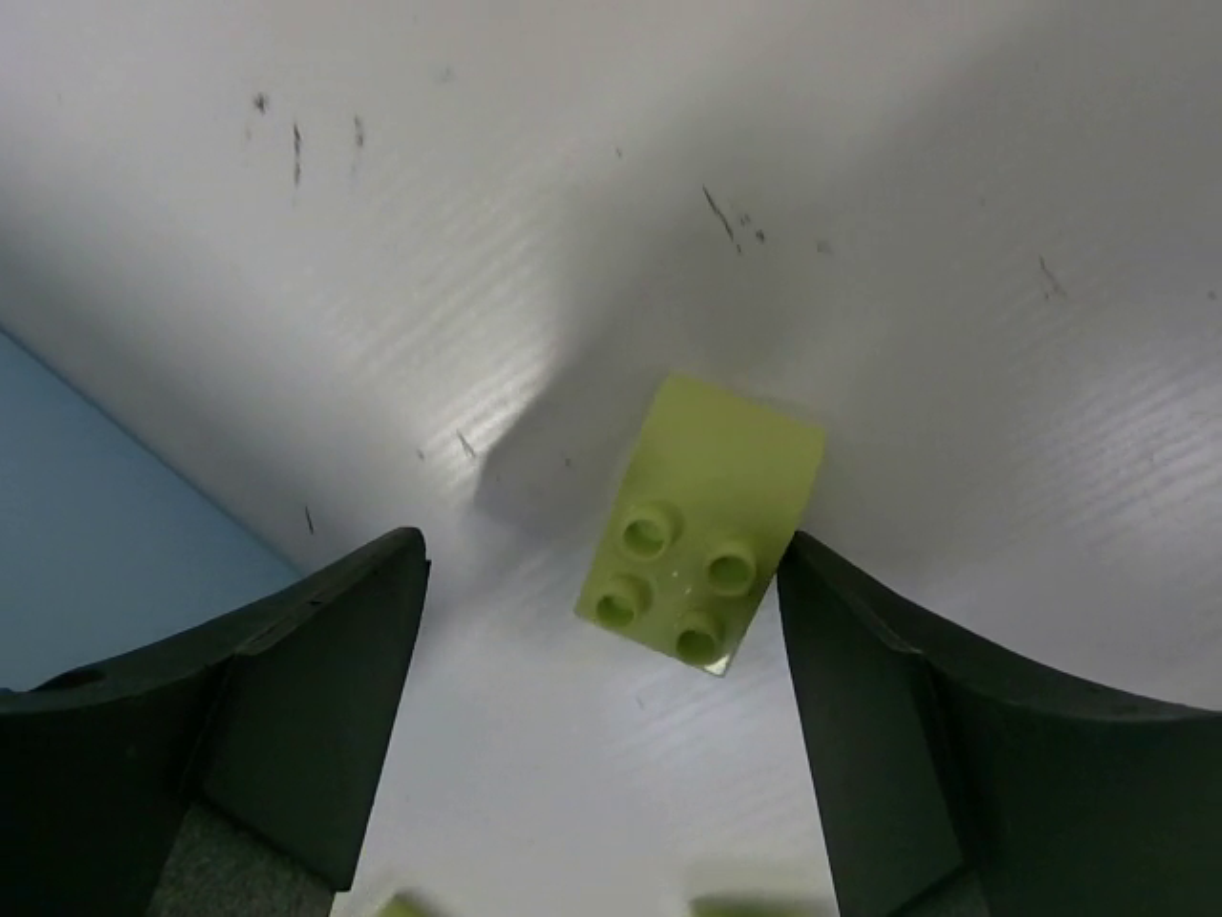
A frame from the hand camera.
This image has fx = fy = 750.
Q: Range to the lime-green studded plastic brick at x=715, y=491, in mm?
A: 134 mm from the camera.
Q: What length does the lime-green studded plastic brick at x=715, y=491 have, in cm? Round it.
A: Maybe 5 cm.
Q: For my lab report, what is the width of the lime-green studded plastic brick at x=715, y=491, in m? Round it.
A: It measures about 0.03 m.
